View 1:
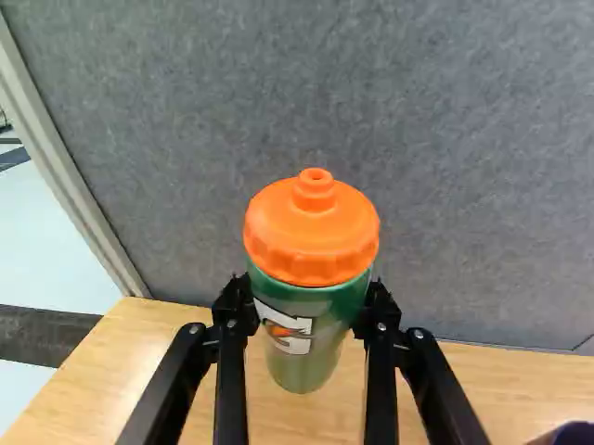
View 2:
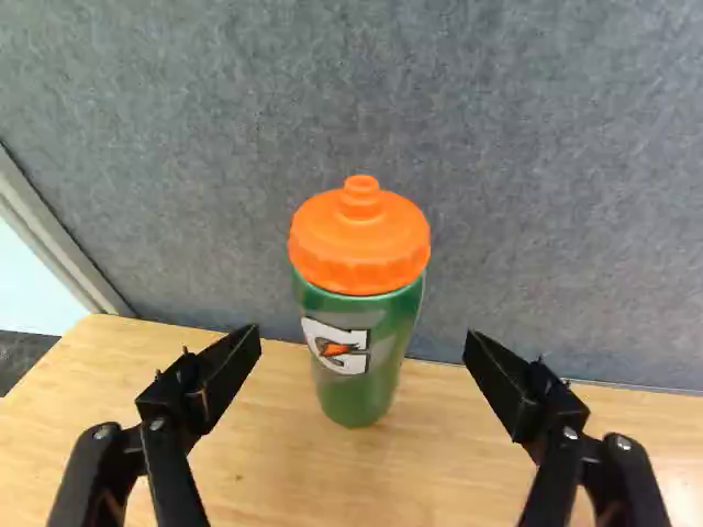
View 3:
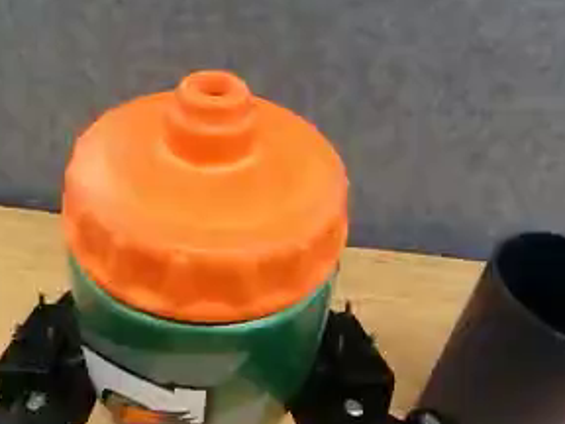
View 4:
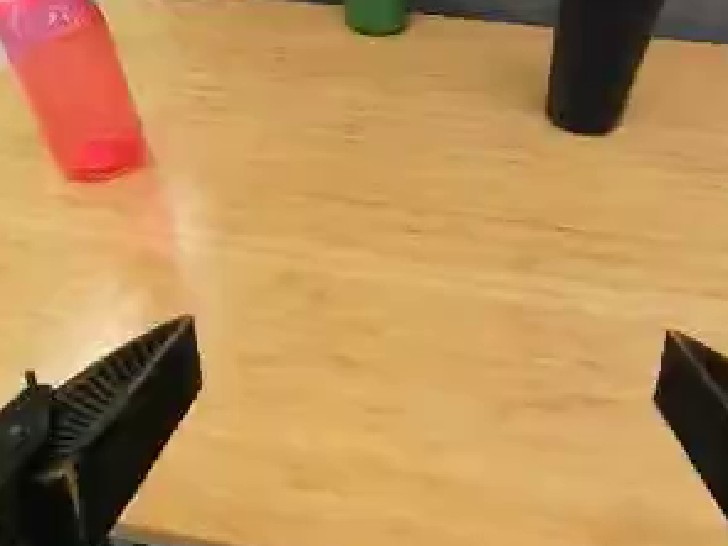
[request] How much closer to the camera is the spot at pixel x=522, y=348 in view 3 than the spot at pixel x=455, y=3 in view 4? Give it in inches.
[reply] 16.8
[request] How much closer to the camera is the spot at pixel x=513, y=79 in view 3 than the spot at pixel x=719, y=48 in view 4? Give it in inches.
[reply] 6.5
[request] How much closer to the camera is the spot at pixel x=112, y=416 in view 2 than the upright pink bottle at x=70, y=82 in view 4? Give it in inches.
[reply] 6.9
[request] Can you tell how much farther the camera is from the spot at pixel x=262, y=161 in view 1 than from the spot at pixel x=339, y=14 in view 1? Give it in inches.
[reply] 3.2
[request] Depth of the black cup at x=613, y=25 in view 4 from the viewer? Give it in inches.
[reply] 16.6
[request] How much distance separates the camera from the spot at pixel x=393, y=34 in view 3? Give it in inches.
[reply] 16.4
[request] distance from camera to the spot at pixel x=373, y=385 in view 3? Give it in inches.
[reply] 5.3
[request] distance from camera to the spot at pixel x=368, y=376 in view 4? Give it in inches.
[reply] 13.8
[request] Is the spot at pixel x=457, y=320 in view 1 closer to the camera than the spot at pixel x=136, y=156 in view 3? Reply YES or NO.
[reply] NO
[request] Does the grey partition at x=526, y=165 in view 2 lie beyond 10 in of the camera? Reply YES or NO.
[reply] NO
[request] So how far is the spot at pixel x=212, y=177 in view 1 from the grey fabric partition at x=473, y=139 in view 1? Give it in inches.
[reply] 11.4
